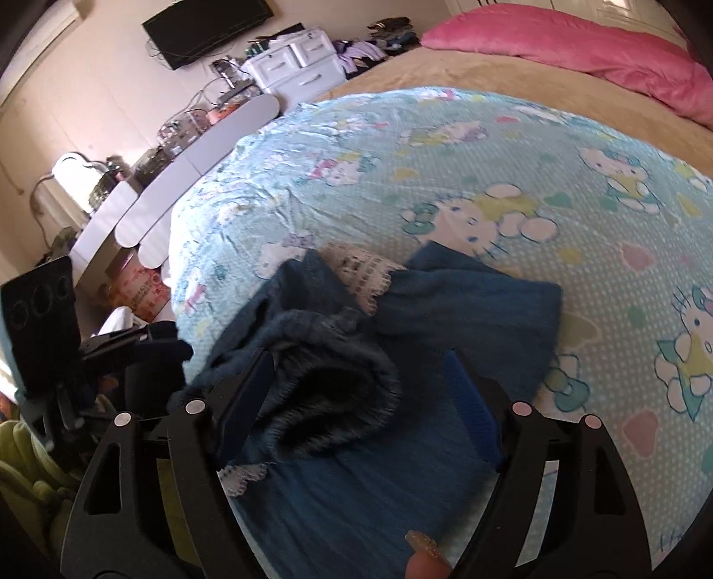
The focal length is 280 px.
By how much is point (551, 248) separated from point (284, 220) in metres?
0.309

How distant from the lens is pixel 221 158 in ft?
4.130

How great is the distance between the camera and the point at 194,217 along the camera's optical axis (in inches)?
21.49

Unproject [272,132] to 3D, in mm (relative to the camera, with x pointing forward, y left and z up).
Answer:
(696, 249, 449)

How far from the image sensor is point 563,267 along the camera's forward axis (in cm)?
15.6

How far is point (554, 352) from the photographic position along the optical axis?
0.128m

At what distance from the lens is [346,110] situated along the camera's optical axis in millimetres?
560

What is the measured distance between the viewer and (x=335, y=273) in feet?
0.649

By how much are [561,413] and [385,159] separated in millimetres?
342

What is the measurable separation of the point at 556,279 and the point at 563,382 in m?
0.074

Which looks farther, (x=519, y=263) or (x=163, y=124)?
(x=163, y=124)

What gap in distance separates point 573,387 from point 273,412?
0.165m

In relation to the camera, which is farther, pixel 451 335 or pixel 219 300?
pixel 219 300

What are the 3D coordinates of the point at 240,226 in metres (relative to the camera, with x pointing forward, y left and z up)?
(0.391, 0.179, 0.089)

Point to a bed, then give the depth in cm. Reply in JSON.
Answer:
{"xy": [446, 75], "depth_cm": 51.6}

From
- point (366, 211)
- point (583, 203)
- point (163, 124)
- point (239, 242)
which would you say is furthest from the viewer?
point (163, 124)

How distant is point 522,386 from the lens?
118 mm

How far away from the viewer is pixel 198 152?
3.860ft
